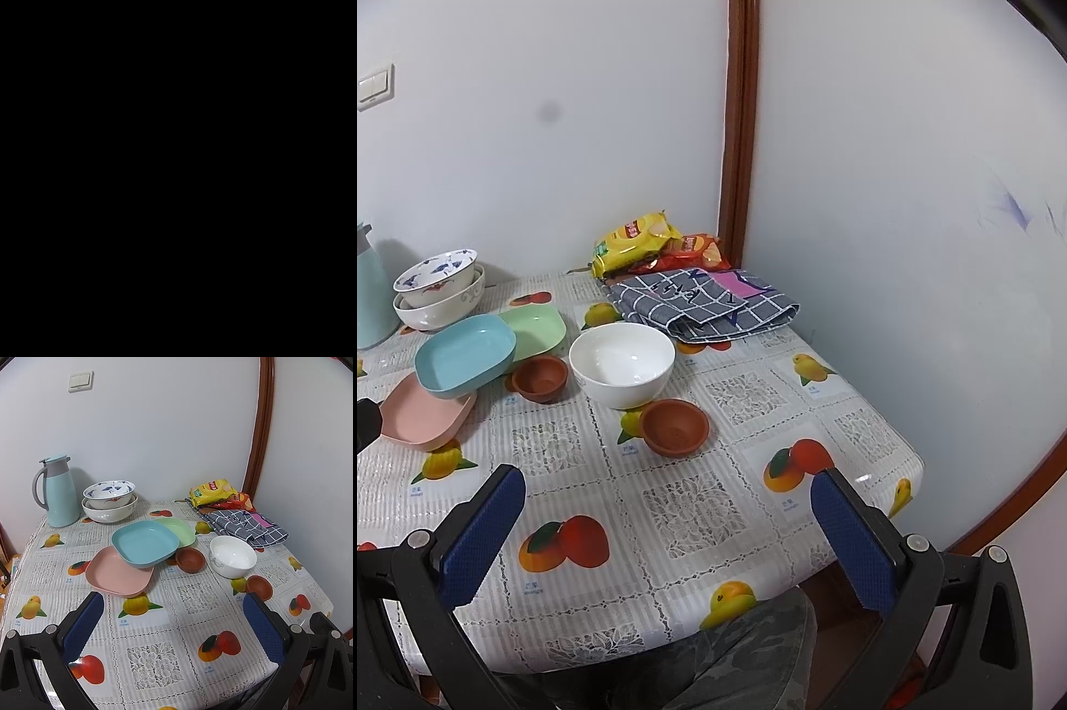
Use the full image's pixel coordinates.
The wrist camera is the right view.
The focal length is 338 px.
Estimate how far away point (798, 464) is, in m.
0.33
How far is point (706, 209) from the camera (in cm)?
77.3
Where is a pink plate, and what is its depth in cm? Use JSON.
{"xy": [429, 414], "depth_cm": 35.3}
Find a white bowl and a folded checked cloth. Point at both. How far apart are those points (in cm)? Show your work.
White bowl: pixel (622, 362), depth ~ 43.2 cm
Folded checked cloth: pixel (706, 306), depth ~ 52.6 cm
Gap across the image ~ 15.0 cm
Depth gap = 52.6 - 43.2 = 9.4 cm
Straight-line distance = sqrt(gap across the image**2 + depth gap**2) = sqrt(15.0**2 + 9.4**2) = 17.7 cm
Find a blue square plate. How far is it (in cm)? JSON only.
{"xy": [466, 353], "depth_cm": 40.5}
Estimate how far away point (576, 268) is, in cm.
73.0
